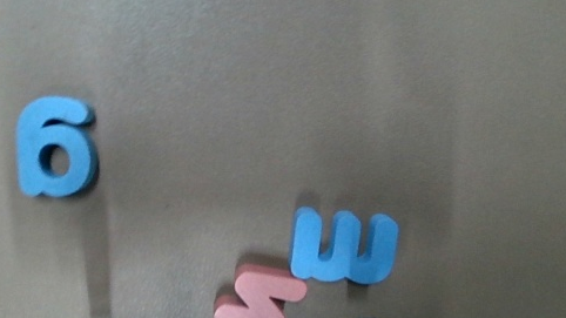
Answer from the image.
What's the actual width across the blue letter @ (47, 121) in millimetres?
24 mm
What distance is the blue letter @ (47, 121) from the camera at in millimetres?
147 mm
